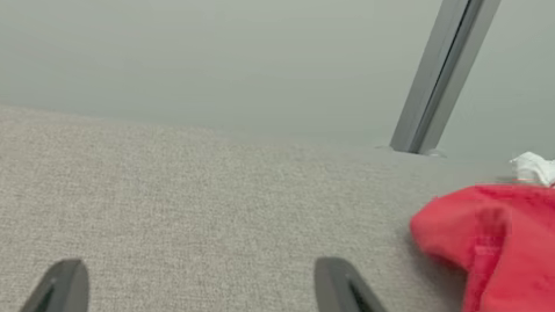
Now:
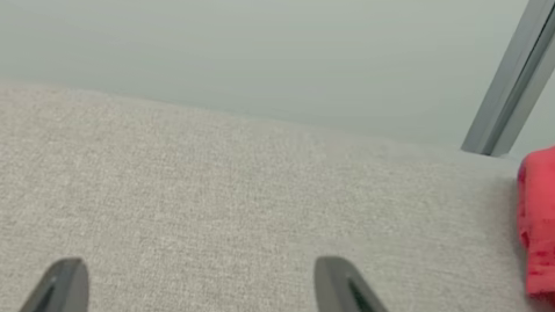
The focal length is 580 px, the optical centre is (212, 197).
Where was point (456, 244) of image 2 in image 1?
[366, 245]
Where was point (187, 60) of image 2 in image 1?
[112, 69]
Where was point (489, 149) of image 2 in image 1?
[416, 146]
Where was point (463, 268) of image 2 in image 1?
[371, 270]
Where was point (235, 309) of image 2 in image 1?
out of view
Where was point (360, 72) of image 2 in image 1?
[286, 74]
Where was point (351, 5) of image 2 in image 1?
[272, 7]
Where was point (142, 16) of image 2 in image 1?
[62, 26]
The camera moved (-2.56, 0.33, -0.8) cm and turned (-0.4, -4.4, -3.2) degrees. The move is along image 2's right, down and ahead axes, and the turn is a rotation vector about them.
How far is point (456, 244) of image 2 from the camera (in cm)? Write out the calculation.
Match in image 1: (366, 245)
Lens distortion: small
Corrected for the turn = (366, 245) rotated by (0.4, 4.4, 3.2) degrees = (412, 252)
Parallax in x = 412 - 456 = -44 px
Pixels from centre = 412 - 212 = 200 px
Depth = (focal length * move right - pixels from centre * move ahead) / parallax = (580 * (-2.56) - 200 * (-0.8)) / (-44) = (-1484.8 - (-160)) / (-44) = -1324.8 / (-44) = 30.1 cm
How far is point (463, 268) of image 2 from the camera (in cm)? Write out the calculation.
Match in image 1: (371, 270)
Lens distortion: small
Corrected for the turn = (371, 270) rotated by (0.4, 4.4, 3.2) degrees = (415, 278)
Parallax in x = 415 - 463 = -48 px
Pixels from centre = 415 - 212 = 203 px
Depth = (focal length * move right - pixels from centre * move ahead) / parallax = (580 * (-2.56) - 203 * (-0.8)) / (-48) = (-1484.8 - (-162.4)) / (-48) = -1322.4 / (-48) = 27.6 cm
